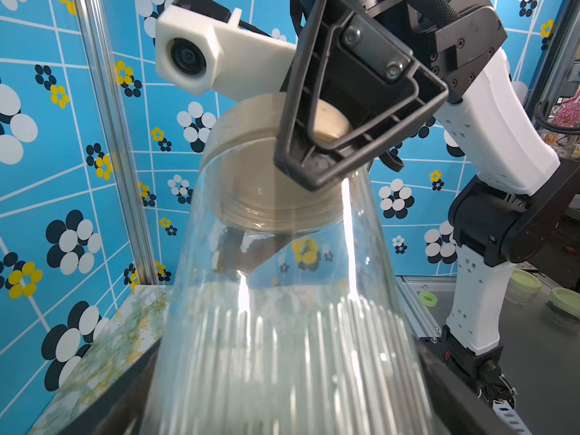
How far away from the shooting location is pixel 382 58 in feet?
0.316

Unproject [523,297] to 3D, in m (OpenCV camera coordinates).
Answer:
(0.630, 0.202, 0.686)

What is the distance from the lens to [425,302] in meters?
0.728

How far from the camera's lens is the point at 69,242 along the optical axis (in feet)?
1.570

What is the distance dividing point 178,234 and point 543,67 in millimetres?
973

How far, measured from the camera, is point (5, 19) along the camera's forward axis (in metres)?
0.335

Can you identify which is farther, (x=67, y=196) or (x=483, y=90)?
(x=67, y=196)

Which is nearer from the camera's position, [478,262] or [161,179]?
[478,262]

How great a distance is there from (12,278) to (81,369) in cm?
23.7

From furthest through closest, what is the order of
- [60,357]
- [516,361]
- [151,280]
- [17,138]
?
[151,280]
[516,361]
[60,357]
[17,138]

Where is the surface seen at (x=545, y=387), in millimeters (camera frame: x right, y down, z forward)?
(503, 315, 511)

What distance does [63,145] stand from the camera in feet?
1.477

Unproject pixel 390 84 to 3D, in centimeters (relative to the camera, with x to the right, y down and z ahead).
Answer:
(4.2, -5.2, 10.0)

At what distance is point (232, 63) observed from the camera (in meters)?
0.139

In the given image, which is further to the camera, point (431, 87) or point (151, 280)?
point (151, 280)

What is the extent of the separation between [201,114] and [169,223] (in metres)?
0.310

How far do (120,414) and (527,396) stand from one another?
71.4 centimetres

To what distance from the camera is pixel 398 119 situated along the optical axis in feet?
0.290

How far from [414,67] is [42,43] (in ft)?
1.980

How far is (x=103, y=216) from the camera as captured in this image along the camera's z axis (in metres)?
0.570

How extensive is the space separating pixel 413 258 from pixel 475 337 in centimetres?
35.9

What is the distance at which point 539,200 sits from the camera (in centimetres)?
28.7

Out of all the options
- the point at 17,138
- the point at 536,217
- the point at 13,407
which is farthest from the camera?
the point at 13,407
